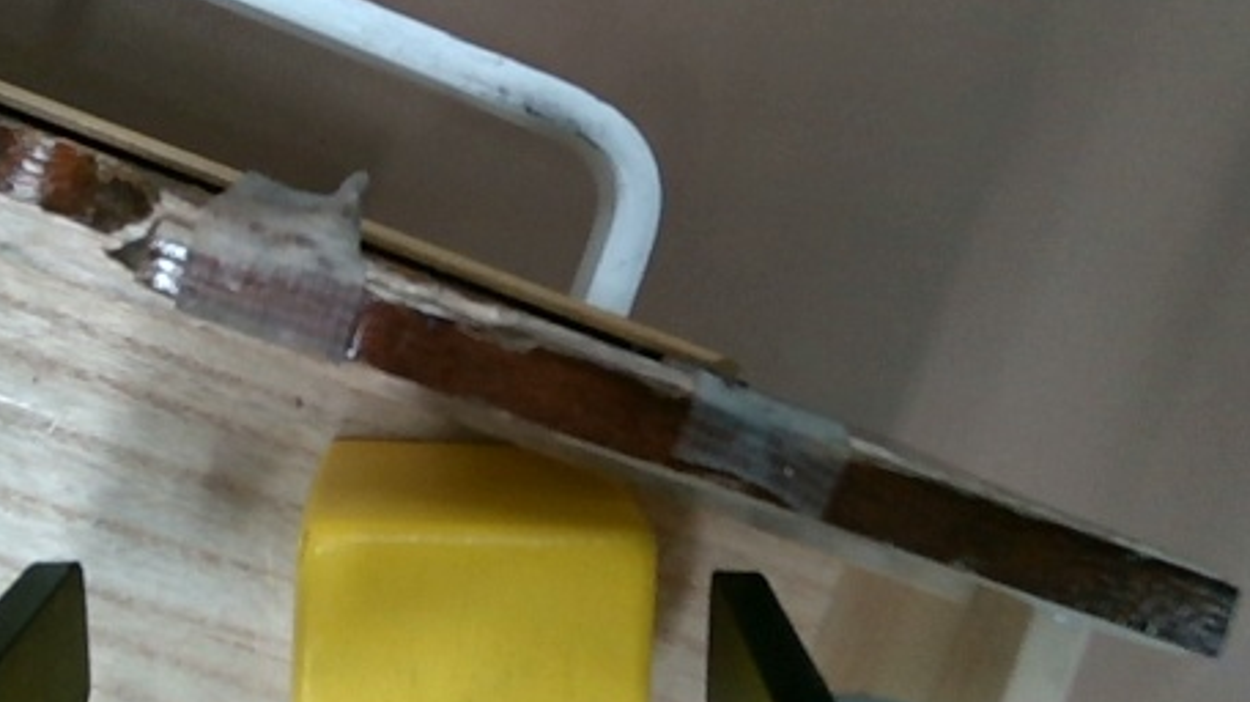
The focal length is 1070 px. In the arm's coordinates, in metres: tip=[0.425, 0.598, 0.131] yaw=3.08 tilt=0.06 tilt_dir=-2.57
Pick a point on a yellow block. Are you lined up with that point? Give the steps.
Yellow block: pixel (472, 648)
Spot straight below the gripper: (408, 596)
Gap right in the picture ≈ 0.009 m
Gap up in the picture ≈ 0.001 m
Picture right, in the arm's axes = (cos(yaw), sin(yaw)) = (cos(3.08), sin(3.08)) = (-0.998, 0.062)
Picture up, in the arm's axes = (-sin(yaw), cos(yaw)) = (-0.062, -0.998)
Move = gap right × picture right + gap up × picture up = 0.009 × (-0.998, 0.062) + 0.001 × (-0.062, -0.998) = (-0.009, 0.000) m
Goal = tip + move = (0.425, 0.598) + (-0.009, 0.000) = (0.416, 0.598) m
Distance to move = √((-0.009)² + 0.000²) = 0.009 m
Lined up (within 0.02 m)? 0.009 < 0.02, so yes
